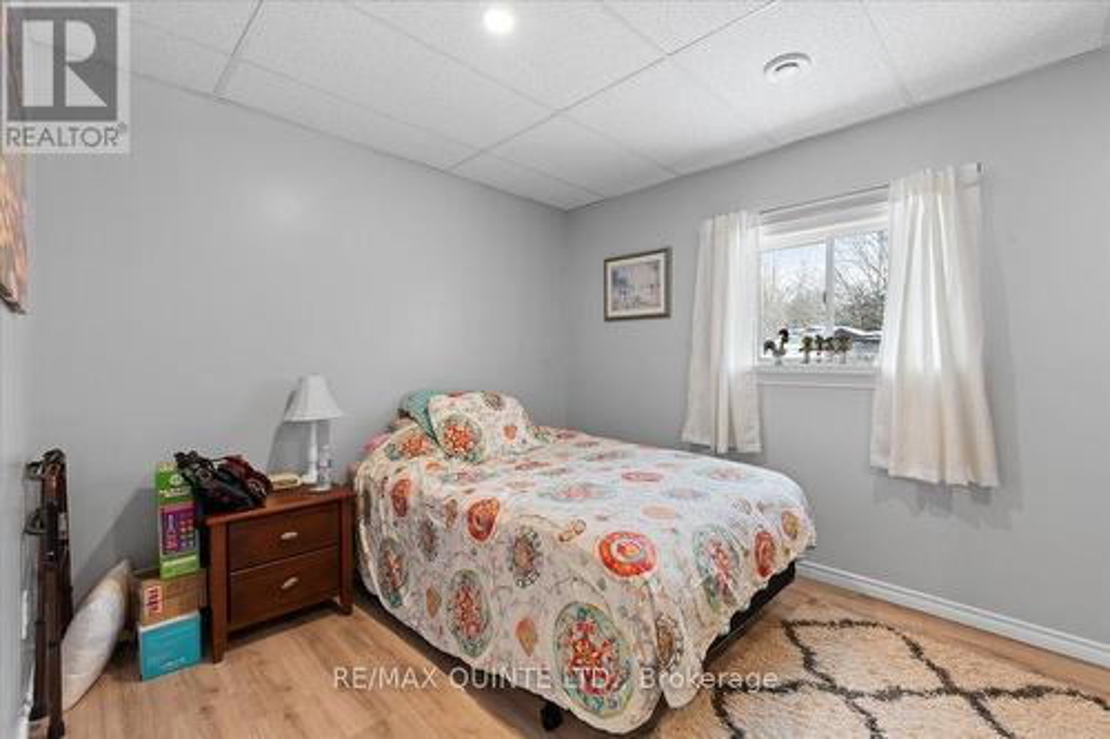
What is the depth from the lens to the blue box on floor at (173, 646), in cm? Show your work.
Edge pixels: (137, 656), (202, 636)
Physical span parallel to the image plane ≈ 26.2 cm
Span in the image = √((202 − 137)² + (656 − 636)²) = 68 px
Focal length ≈ 500 px
Depth = focal length × physical span / span in the image = 500 × 26.2 / 68 = 192.6 cm
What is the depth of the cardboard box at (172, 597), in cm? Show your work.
Edge pixels: (131, 597), (206, 597)
Physical span parallel to the image plane ≈ 29.6 cm
Span in the image = 206 − 131 = 75 px
Depth = focal length × physical span / span in the image = 500 × 29.6 / 75 = 197.3 cm
